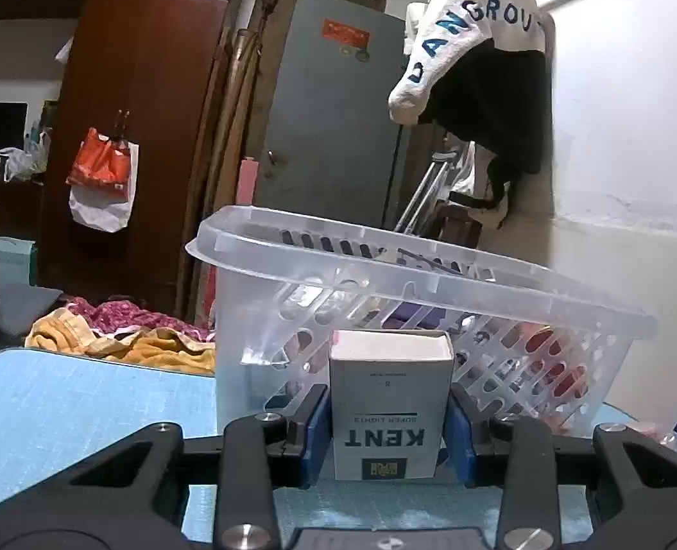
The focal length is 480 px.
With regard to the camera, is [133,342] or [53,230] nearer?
[133,342]

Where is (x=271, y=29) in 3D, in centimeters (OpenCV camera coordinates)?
(-42.7, -145.5, 255.7)

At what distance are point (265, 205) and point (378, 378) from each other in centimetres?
256.5

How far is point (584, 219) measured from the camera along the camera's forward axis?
3.559ft

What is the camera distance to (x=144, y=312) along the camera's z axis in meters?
1.152

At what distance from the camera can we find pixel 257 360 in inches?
8.91

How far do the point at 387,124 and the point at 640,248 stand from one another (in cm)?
202.3

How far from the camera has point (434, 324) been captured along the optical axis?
0.227m

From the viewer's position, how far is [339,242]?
0.393 metres

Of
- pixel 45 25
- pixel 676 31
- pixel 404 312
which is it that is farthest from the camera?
pixel 45 25

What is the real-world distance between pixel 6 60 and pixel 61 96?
92.9 centimetres

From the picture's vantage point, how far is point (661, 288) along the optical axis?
2.655 ft

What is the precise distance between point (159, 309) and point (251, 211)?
82.74 inches

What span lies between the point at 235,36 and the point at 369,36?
0.782 m

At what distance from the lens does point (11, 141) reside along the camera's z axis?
217.6cm

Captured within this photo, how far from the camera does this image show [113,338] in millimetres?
1033

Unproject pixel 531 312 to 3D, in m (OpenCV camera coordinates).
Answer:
(0.097, 0.019, 0.226)

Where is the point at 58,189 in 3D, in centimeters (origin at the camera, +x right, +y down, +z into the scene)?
(-141.5, -42.9, 207.4)

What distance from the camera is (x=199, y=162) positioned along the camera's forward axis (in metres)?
2.328

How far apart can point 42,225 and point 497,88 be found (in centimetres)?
214.9

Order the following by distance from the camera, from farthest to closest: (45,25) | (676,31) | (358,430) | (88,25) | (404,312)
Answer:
1. (45,25)
2. (88,25)
3. (676,31)
4. (404,312)
5. (358,430)

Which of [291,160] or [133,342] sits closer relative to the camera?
[133,342]
